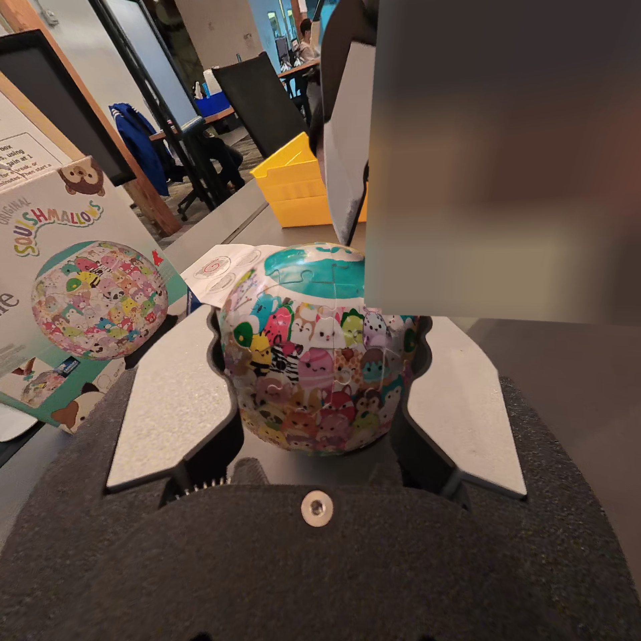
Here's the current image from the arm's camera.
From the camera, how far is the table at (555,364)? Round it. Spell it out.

twenty centimetres

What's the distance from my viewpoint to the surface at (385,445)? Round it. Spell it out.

nineteen centimetres

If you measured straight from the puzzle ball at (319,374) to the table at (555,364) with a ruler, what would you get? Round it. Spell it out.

nineteen centimetres

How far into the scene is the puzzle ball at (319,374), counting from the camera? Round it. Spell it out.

eleven centimetres

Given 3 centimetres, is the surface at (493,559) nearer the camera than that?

no

